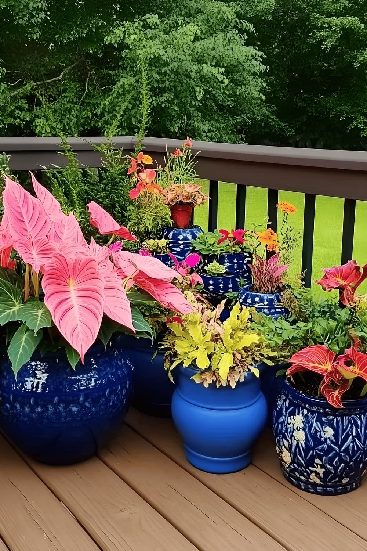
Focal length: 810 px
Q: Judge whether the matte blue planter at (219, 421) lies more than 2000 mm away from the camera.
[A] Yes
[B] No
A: A
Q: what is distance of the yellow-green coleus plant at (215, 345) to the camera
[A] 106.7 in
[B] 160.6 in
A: A
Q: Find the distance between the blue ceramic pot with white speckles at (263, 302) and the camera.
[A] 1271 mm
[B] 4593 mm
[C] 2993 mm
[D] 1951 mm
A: C
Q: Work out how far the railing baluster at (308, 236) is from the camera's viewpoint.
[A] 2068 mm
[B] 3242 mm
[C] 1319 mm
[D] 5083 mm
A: B
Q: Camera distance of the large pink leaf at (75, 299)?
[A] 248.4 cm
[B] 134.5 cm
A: A
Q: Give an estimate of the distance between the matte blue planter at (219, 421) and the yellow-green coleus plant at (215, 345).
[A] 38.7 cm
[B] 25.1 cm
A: B
